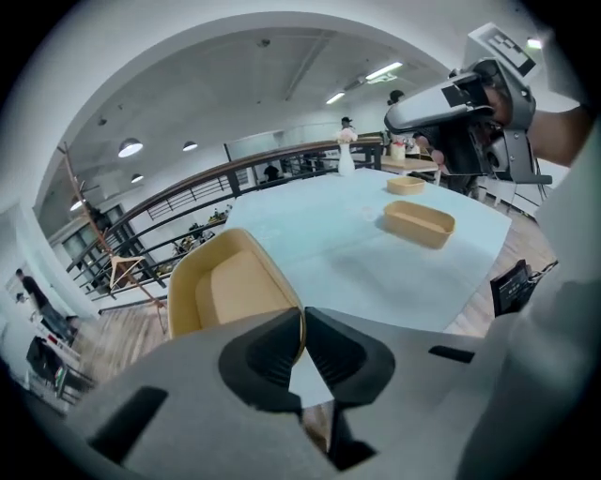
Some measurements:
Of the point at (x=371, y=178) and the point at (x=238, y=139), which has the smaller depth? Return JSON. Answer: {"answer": "point at (x=371, y=178)"}
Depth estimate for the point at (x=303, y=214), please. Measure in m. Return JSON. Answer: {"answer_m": 0.46}
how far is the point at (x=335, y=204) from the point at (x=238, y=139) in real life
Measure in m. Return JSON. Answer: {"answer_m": 6.73}
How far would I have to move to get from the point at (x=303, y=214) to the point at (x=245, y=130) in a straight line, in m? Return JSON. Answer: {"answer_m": 6.66}
